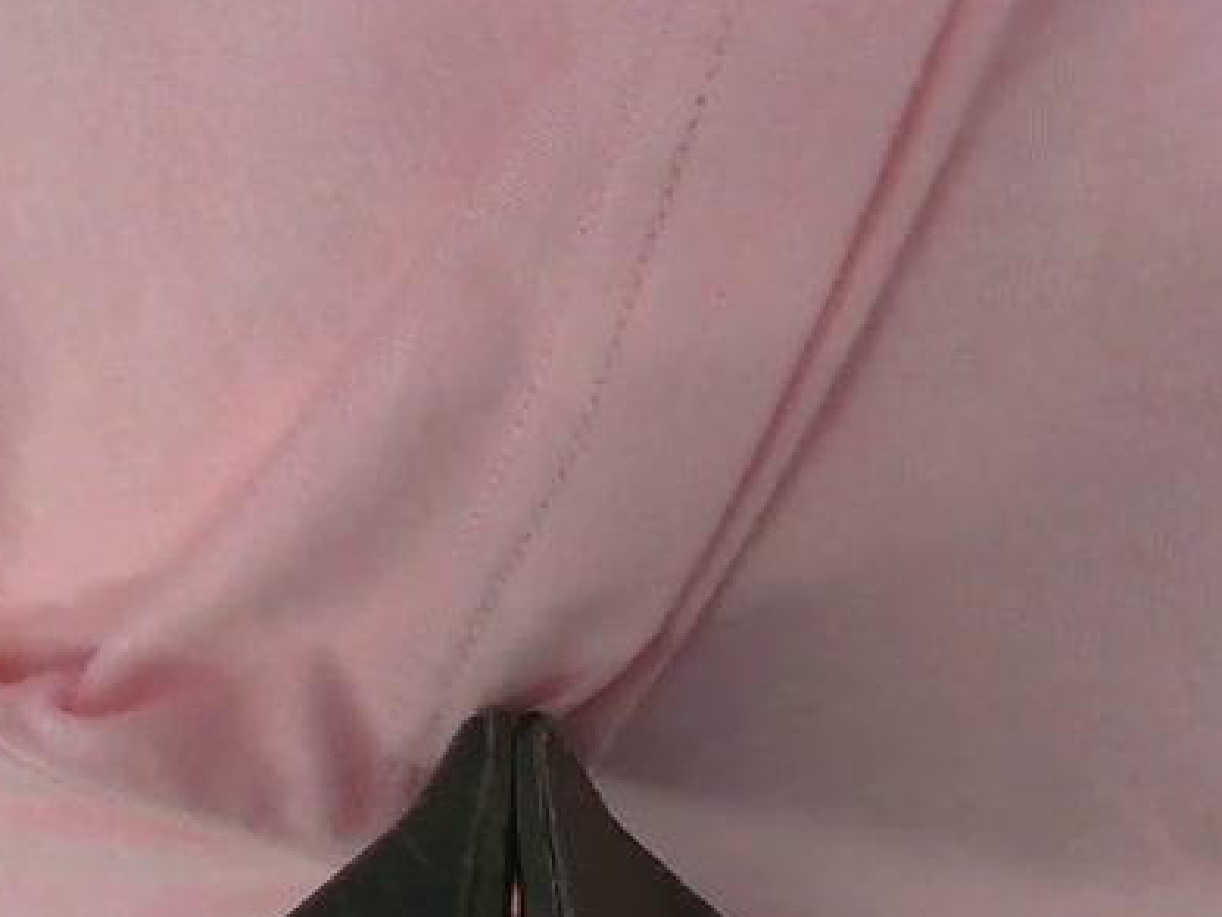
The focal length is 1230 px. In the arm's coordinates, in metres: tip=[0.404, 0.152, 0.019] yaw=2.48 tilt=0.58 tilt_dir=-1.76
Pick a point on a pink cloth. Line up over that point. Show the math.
Pink cloth: at (852, 319)
Where the gripper would land: (532, 723)
Gap right in the image ≈ 0.036 m
Gap up in the image ≈ 0.053 m
Image right, in the arm's axes = (cos(yaw), sin(yaw)) = (cos(2.48), sin(2.48)) = (-0.789, 0.614)
Image up, in the arm's axes = (-sin(yaw), cos(yaw)) = (-0.614, -0.789)
Move = gap right × image right + gap up × image up = 0.036 × (-0.789, 0.614) + 0.053 × (-0.614, -0.789) = (-0.061, -0.020) m
New position = tip + move = (0.404, 0.152) + (-0.061, -0.020) = (0.343, 0.132) m
Length of the move = √((-0.061)² + (-0.020)²) = 0.064 m
Lined up before the move (within 0.02 m)? 0.064 ≥ 0.02, so no
